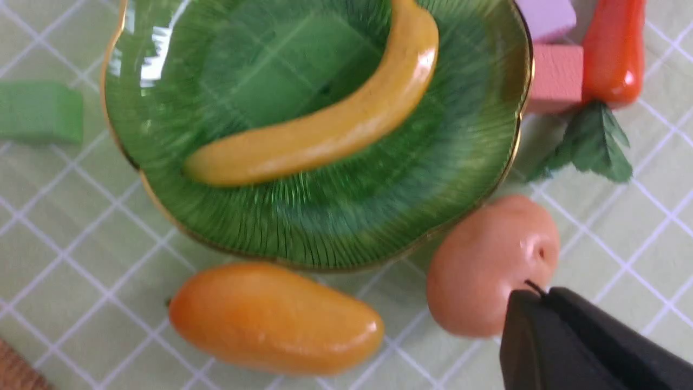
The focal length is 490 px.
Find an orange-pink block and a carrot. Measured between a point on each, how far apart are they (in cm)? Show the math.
Orange-pink block: pixel (556, 85), depth: about 28.4 cm
Carrot: pixel (612, 44), depth: about 28.9 cm
Difference in the image plane: about 4.3 cm
Depth difference = 28.9 - 28.4 = 0.5 cm
Total distance = sqrt(difference in the image plane^2 + depth difference^2) = sqrt(4.3^2 + 0.5^2) = 4.3 cm
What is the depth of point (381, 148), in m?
0.31
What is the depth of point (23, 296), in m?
0.31
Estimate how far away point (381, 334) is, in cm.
26.7
